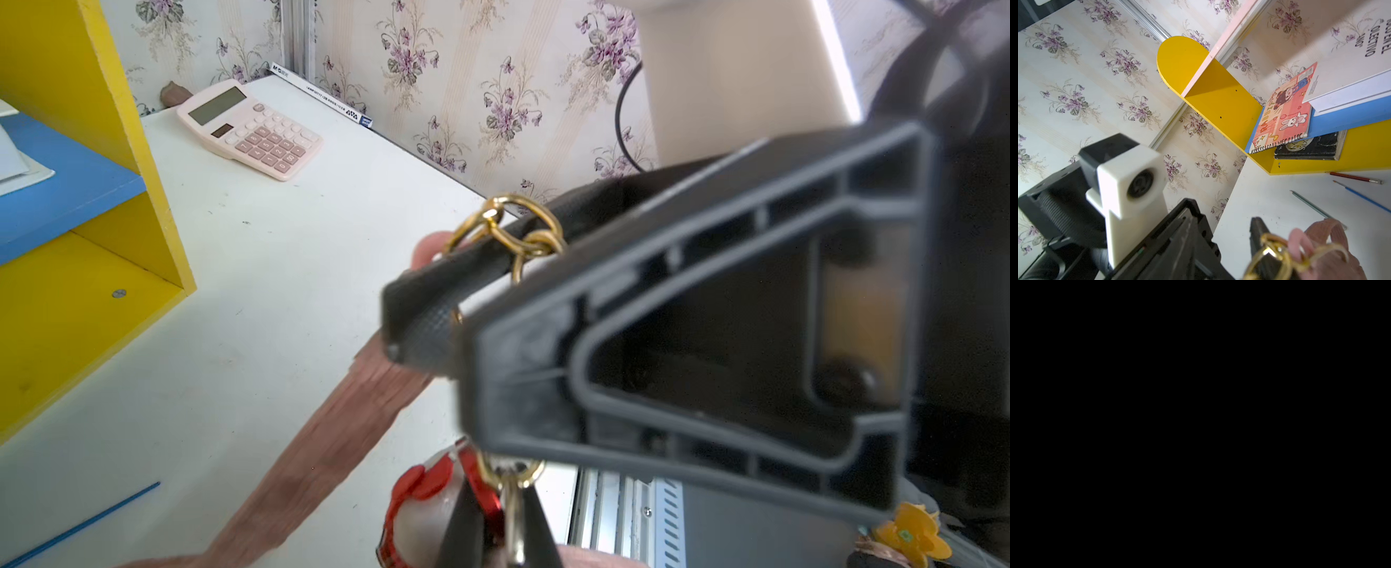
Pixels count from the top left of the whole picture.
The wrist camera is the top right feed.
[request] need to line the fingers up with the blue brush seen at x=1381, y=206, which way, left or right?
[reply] right
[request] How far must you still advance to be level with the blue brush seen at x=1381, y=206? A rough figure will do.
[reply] 16 centimeters
